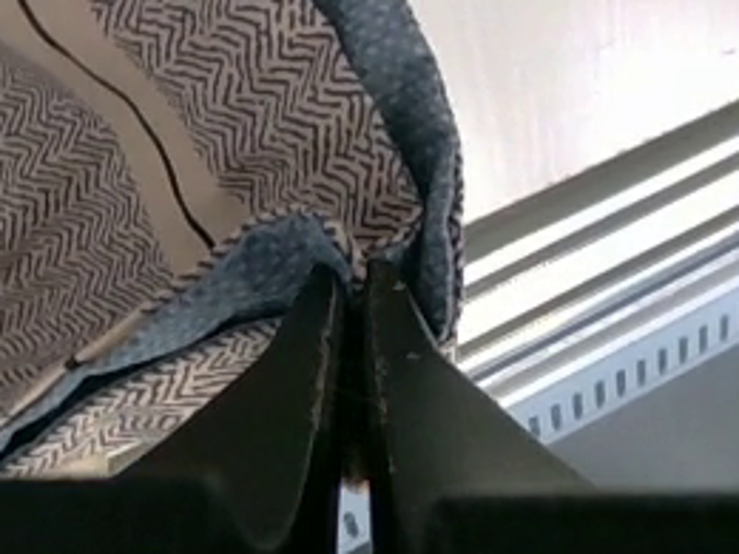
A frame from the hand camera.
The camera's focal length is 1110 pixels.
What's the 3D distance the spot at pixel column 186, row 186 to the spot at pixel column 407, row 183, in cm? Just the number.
3.6
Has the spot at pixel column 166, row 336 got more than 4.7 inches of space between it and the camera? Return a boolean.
True
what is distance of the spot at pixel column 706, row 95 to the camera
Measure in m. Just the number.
0.411
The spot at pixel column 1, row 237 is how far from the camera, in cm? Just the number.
19.1
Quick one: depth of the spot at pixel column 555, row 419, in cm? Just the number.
49.5
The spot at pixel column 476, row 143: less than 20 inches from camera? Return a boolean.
True
